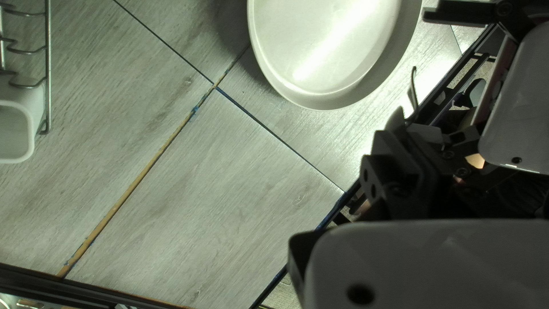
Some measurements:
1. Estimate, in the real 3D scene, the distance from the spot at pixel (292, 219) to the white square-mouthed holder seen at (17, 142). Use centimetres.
About 38.6 centimetres.
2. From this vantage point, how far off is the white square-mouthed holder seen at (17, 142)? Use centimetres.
About 20.7 centimetres.
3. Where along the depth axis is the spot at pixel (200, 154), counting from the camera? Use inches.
About 15.2 inches.
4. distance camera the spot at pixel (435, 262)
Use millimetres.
About 70 millimetres.
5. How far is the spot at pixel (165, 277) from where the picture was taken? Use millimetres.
About 444 millimetres.
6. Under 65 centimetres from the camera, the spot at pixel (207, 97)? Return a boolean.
True
